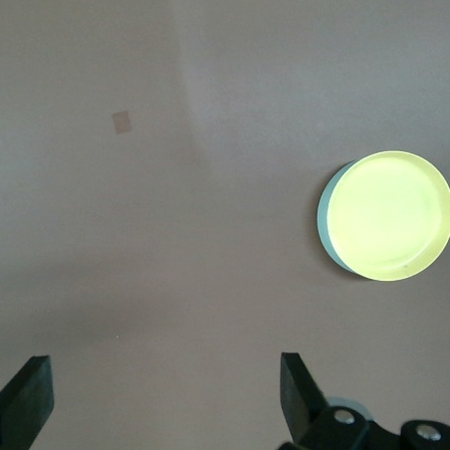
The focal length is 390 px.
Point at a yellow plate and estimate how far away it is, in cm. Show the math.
Pixel: (391, 206)
Edges: (389, 151), (389, 280)
Apparent span = 280 - 151 = 129 px
Physical span ≈ 18.9 cm
Depth = focal length · physical span / apparent span = 390 · 18.9 / 129 = 57.1 cm
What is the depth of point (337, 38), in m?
0.55
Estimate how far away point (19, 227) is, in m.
0.56
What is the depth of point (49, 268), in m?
0.57
